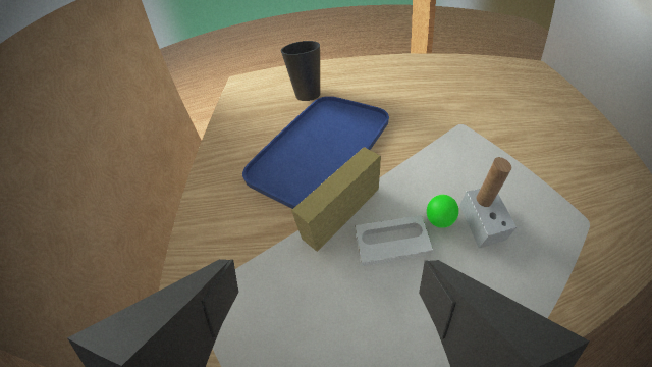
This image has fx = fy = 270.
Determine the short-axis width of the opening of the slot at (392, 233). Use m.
0.02

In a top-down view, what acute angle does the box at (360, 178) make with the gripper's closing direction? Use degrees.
48

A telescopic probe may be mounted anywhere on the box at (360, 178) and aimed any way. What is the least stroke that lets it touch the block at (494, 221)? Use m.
0.12

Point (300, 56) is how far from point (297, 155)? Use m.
0.19

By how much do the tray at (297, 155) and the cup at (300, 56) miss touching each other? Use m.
0.02

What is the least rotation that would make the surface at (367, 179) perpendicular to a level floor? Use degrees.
0

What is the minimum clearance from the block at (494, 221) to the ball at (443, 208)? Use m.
0.02

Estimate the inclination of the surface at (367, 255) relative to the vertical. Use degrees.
89

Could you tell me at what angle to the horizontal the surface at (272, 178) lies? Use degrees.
0

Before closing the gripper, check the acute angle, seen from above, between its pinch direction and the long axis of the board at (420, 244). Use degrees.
6

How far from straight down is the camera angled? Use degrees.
41

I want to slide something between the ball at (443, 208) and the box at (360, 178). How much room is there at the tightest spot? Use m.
0.07

